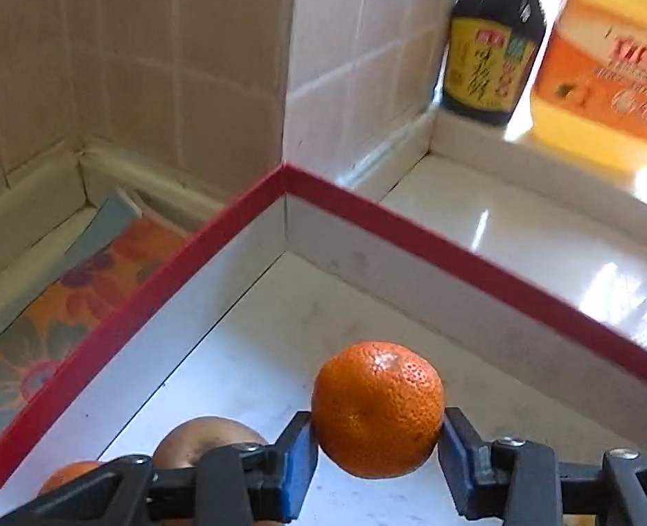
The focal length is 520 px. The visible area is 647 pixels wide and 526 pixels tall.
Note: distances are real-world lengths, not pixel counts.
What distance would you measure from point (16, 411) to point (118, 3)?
249 mm

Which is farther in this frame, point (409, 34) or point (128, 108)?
point (409, 34)

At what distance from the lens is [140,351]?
22.7 centimetres

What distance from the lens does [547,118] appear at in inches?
17.23

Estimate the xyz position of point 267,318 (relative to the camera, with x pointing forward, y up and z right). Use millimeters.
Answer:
(281, -30, -31)

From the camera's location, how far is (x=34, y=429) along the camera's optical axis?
18.1cm

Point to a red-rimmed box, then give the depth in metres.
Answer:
(514, 292), 0.227 metres

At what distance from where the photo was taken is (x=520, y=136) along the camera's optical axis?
1.516ft

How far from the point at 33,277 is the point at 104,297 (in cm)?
8.5

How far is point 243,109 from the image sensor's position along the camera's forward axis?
0.282 metres

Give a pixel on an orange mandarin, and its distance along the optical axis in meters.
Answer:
(379, 409), 0.131 meters

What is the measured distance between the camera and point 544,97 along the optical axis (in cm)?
42.7

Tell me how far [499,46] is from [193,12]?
27.8cm

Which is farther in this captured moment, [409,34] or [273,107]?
[409,34]

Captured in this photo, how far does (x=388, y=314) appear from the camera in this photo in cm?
28.4

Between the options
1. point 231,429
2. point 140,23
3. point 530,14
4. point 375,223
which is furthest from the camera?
point 530,14

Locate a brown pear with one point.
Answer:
(199,441)

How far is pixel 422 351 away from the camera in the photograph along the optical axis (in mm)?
270

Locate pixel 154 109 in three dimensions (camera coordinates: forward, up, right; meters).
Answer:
(0.320, 0.101, -0.113)

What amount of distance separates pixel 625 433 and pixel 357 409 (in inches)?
7.50
